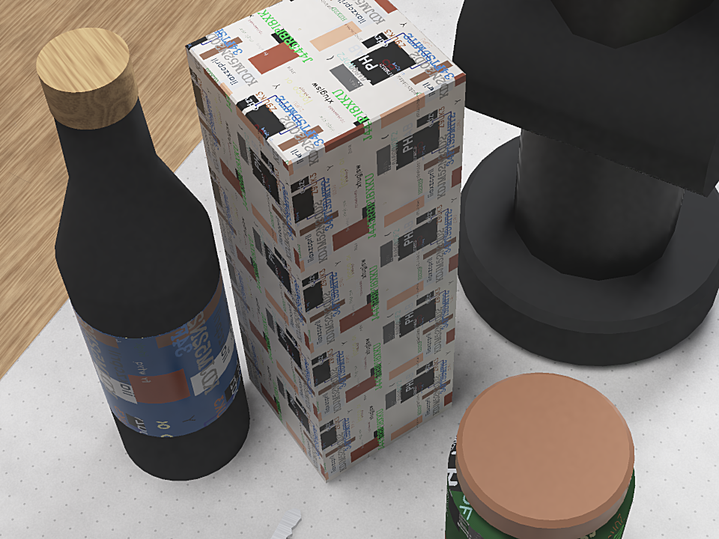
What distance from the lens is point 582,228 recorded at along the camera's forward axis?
566 mm

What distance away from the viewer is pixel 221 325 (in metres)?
0.514

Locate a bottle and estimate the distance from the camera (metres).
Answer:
(141, 269), 0.459 metres

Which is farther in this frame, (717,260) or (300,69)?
(717,260)

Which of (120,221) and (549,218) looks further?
(549,218)

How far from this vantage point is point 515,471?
1.401 feet

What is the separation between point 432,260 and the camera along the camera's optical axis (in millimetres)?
493

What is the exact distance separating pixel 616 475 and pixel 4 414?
308 mm

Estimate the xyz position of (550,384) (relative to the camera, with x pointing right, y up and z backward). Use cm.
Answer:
(6.7, -4.0, -44.7)

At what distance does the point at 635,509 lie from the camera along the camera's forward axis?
560 mm

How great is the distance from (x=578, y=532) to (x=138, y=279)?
0.586ft

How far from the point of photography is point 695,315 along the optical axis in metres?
0.596

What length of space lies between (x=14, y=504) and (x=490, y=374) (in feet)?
0.743

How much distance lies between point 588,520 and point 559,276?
195mm

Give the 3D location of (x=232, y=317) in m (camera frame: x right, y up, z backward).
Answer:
(-0.063, -0.024, -0.630)

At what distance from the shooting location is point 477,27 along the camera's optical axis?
0.497 metres

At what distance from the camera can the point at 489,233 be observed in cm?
61.2

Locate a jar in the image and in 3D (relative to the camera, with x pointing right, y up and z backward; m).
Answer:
(540, 463), at (0.061, -0.065, -0.429)

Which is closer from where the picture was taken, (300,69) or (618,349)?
(300,69)
